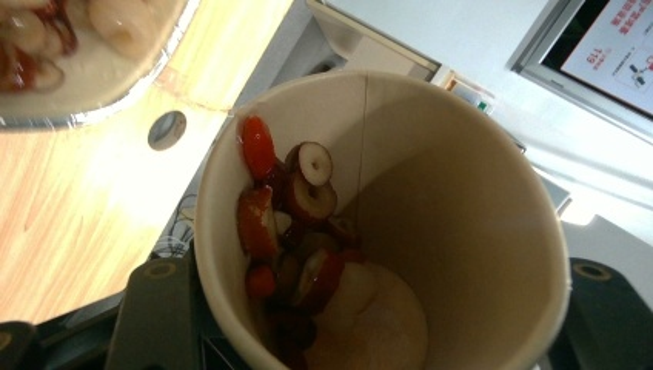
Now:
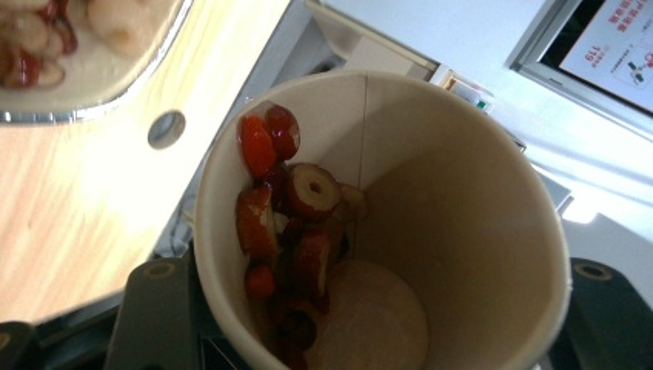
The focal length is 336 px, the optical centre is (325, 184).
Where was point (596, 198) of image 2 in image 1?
[595, 199]
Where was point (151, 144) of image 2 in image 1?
[151, 145]
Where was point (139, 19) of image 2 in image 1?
[143, 19]
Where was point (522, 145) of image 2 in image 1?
[522, 147]
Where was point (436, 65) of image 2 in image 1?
[437, 66]
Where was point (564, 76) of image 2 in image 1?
[565, 78]
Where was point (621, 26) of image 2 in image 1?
[623, 29]
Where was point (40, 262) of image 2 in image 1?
[37, 265]
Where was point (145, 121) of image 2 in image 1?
[145, 122]
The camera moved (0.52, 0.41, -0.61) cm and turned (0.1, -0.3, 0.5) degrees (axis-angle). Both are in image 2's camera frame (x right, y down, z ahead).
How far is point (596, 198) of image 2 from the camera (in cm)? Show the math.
Match in image 1: (595, 199)
Lens distortion: small
Corrected for the turn = (595, 199) rotated by (-0.1, 0.3, -0.5) degrees = (598, 197)
Disparity in x = 598 - 596 = 2 px, too small to triangulate
Depth by eye ≈ 168.9 cm
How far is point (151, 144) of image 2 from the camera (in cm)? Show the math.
Match in image 1: (151, 145)
Lens distortion: small
Corrected for the turn = (151, 145) rotated by (-0.1, 0.3, -0.5) degrees = (153, 147)
Disparity in y = 147 - 144 = 3 px, too small to triangulate
Depth by eye ≈ 35.4 cm
